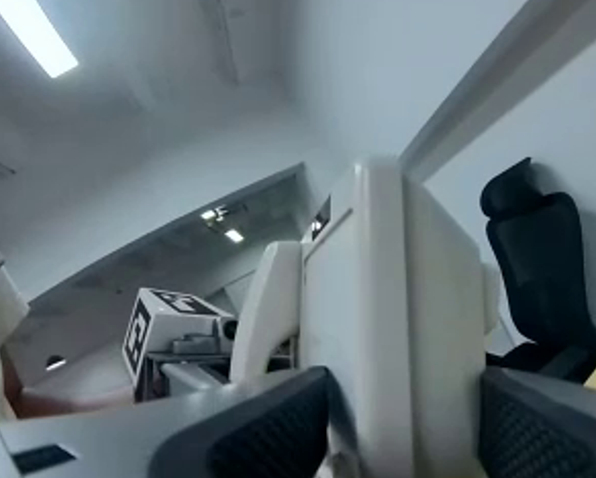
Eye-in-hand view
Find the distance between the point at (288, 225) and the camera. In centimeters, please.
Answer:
688.9 cm or so.
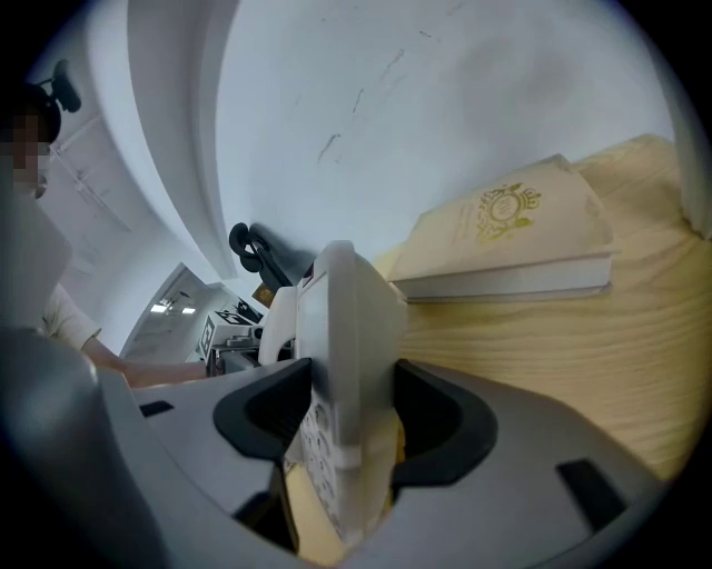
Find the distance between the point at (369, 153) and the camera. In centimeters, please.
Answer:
24.2 cm or so.
